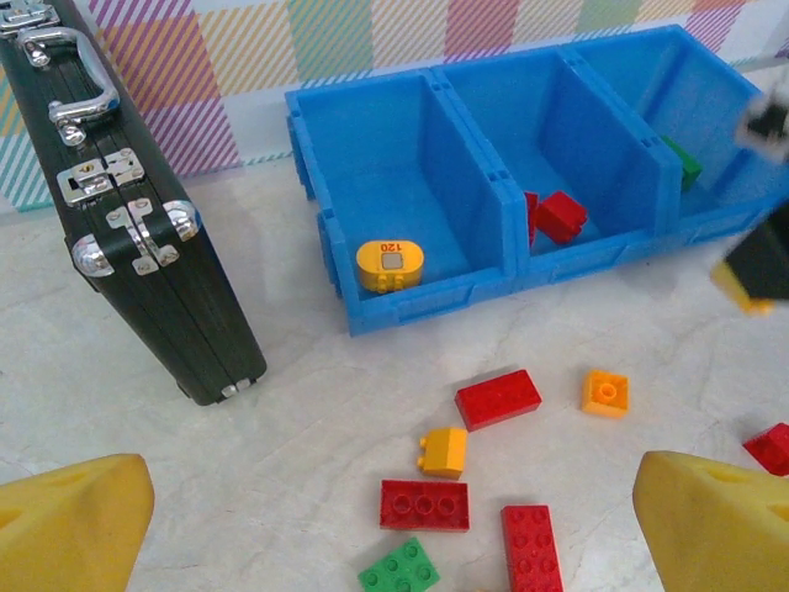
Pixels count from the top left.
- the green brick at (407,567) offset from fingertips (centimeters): 1.3 right, 23.8 down and 14.6 forward
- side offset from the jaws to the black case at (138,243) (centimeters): 12.6 left
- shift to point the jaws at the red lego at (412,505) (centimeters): 1.8 right and 21.9 down
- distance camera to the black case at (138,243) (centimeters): 24.3
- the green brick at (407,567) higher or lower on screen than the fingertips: lower
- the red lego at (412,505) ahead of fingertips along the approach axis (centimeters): 18.3
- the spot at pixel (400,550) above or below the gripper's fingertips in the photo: below
